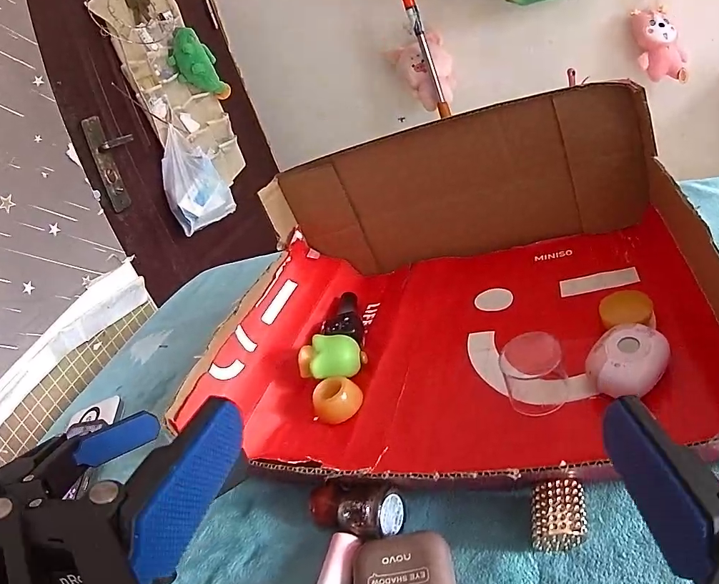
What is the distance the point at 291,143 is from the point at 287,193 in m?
1.230

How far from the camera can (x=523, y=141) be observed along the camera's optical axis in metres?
0.335

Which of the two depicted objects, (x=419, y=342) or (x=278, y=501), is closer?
(x=278, y=501)

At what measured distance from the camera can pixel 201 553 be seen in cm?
24.3

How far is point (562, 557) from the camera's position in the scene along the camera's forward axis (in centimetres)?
16.1

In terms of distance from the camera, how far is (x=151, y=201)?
1086 millimetres

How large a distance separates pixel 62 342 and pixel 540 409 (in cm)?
89.5

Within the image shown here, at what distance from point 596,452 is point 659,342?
7.5 cm

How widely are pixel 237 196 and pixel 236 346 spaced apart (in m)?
1.146

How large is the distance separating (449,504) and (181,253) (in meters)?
1.116

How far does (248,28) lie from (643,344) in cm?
161.0

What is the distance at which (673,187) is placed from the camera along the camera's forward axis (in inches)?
9.11

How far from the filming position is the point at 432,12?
3.748ft

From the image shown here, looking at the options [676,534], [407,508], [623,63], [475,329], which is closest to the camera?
[676,534]

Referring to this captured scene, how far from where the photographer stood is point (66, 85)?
2.679ft

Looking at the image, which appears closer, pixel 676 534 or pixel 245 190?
pixel 676 534

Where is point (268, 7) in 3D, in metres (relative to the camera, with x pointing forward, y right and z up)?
(1.280, -0.354, 0.981)

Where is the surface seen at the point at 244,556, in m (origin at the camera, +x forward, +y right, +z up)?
(0.232, -0.077, -0.164)

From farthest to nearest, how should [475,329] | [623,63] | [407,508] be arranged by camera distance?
[623,63]
[475,329]
[407,508]

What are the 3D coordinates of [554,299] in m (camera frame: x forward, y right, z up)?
(0.316, 0.151, -0.006)

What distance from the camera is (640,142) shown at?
11.59 inches

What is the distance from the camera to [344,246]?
1.501 ft
